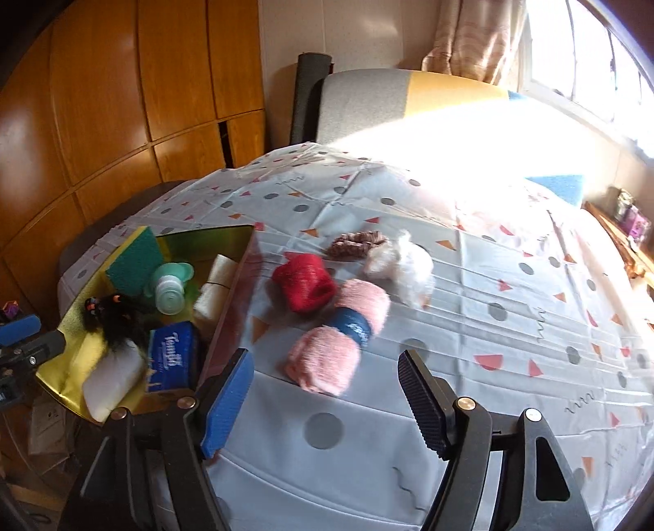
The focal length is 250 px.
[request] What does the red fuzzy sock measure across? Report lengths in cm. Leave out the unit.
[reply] 5.6
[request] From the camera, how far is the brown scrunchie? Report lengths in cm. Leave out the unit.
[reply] 33.1
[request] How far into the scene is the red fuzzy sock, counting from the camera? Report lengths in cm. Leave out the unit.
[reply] 27.1
